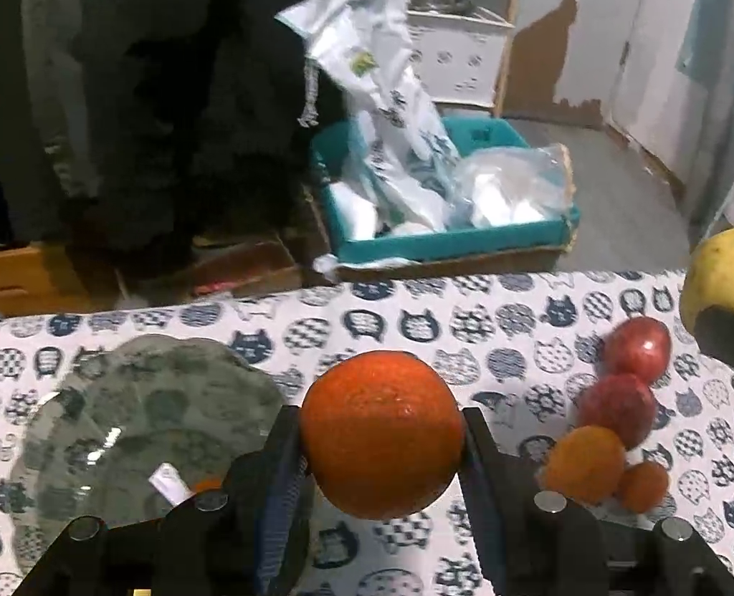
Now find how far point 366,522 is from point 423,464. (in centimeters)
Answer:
20.3 centimeters
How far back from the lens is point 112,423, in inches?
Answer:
12.4 inches
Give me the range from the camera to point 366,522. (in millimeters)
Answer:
265 millimeters
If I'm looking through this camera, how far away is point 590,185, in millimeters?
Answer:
1342 millimeters
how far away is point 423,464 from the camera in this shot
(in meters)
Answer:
0.095 meters
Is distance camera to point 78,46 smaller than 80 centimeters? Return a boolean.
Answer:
True
